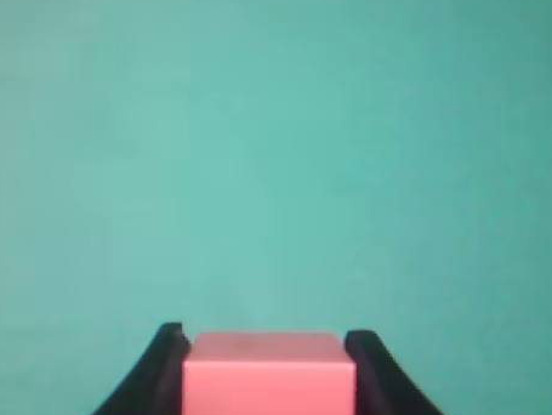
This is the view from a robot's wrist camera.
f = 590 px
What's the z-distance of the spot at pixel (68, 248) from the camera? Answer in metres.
Its depth is about 0.248 m.
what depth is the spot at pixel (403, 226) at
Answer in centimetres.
That's 24.1 cm.
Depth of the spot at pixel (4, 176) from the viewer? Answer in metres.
I'd estimate 0.251 m.
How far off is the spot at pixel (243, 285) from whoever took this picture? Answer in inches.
Looks like 9.5 in.
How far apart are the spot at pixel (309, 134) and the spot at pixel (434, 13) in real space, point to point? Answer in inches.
I get 2.9 in.
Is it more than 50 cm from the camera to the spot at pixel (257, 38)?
Nope.
